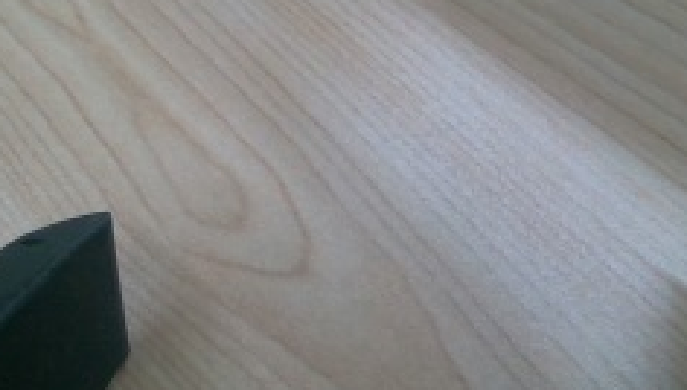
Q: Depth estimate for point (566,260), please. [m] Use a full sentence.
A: Point (566,260) is at a depth of 0.098 m.
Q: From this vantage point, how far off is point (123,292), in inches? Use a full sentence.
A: In camera coordinates, point (123,292) has a depth of 3.8 in.
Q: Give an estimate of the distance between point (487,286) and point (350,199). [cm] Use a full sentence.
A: Point (350,199) lies at a distance from point (487,286) of about 2.6 cm.
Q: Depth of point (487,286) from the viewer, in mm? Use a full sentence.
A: The range from the camera to point (487,286) is 96 mm.
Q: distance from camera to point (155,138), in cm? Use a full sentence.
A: From the viewpoint of this photo, point (155,138) is 11.0 cm away.
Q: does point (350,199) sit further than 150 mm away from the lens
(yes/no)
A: no
